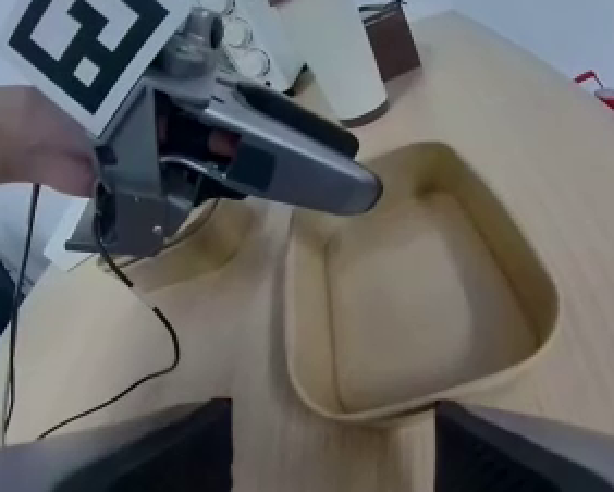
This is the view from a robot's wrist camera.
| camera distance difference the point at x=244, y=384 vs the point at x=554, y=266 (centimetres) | 5.1 |
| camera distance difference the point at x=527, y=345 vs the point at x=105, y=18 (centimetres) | 4.0 |
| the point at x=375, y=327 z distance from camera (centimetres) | 18.1 |
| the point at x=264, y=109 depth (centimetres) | 20.6 |
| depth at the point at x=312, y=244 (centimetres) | 22.8 |
